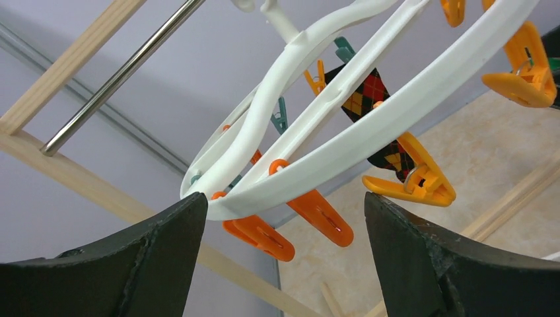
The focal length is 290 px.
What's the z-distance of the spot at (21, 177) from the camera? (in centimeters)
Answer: It's roughly 41.5cm from the lens.
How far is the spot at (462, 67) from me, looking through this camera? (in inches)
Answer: Somewhere near 5.4in.
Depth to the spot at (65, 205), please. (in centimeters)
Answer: I'd estimate 44.3cm.
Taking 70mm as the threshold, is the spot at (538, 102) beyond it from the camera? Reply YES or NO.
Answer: YES.
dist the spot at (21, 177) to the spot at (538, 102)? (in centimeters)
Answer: Somewhere around 59.7cm.
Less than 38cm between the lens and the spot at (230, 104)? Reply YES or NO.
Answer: NO.
